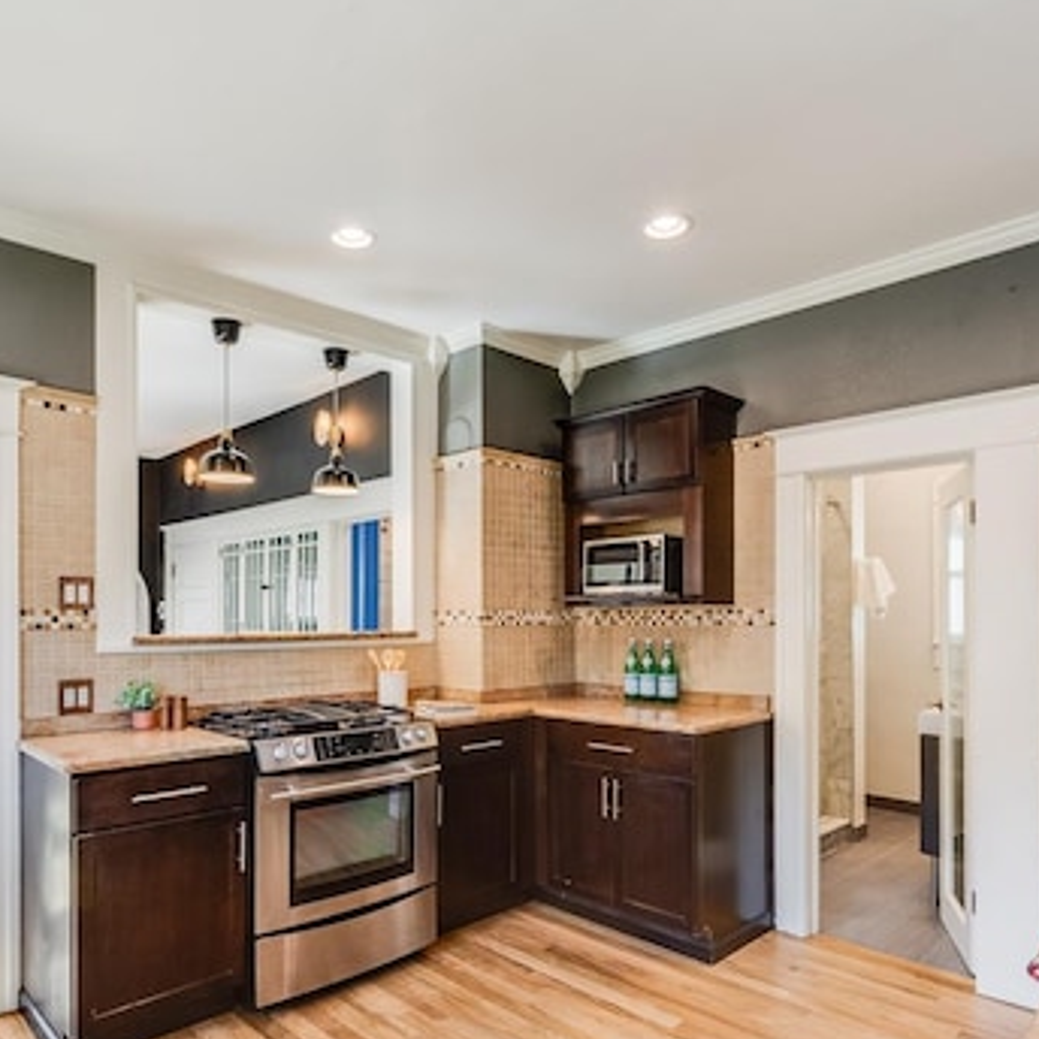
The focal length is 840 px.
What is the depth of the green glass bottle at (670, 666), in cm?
392.8
